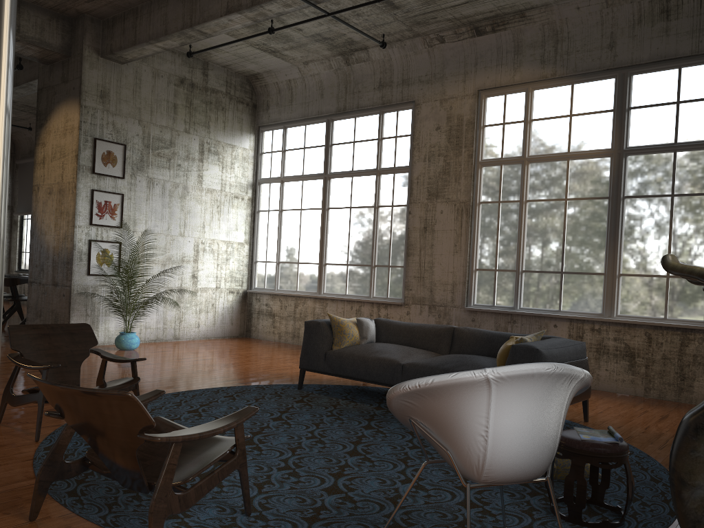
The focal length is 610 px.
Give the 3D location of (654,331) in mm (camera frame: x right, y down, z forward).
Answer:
(3881, 616, 7809)

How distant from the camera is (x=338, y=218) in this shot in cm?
1120

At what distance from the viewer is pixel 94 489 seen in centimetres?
361

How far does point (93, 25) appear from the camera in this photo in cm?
973

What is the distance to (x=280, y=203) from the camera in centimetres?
1209

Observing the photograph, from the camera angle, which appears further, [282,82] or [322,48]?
[282,82]

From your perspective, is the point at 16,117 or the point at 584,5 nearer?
the point at 584,5

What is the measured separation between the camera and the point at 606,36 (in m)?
8.28

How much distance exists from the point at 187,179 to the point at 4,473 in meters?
8.13

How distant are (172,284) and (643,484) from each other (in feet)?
28.9

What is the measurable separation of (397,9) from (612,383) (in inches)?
239

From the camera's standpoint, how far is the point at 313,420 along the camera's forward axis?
18.5ft

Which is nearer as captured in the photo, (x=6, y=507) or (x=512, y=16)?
(x=6, y=507)

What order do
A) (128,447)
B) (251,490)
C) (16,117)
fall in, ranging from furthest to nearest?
(16,117) → (251,490) → (128,447)

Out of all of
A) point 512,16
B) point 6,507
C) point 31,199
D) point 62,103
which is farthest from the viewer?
point 31,199

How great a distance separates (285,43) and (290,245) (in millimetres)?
3692

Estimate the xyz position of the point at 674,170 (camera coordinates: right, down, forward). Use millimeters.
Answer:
(4118, -1439, 7774)

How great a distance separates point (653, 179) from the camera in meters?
7.93

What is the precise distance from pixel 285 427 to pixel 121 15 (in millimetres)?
7482

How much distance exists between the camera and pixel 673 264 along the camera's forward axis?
7.29 ft

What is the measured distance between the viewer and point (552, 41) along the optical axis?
8.73 m

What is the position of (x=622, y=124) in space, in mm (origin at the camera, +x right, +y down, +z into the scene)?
(3619, -2135, 8153)

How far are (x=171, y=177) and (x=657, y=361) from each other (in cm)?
838
